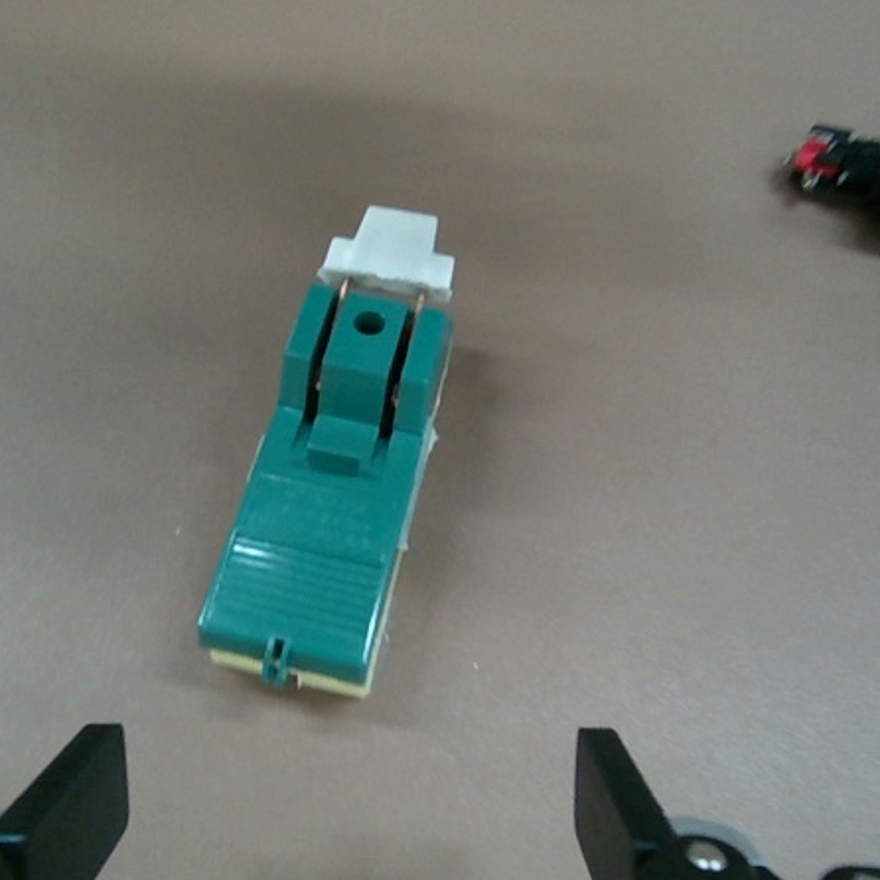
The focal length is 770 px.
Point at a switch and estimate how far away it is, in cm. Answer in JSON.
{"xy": [334, 535], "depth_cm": 19.8}
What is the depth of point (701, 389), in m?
0.269
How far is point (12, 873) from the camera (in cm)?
10.8
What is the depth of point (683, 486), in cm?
24.8
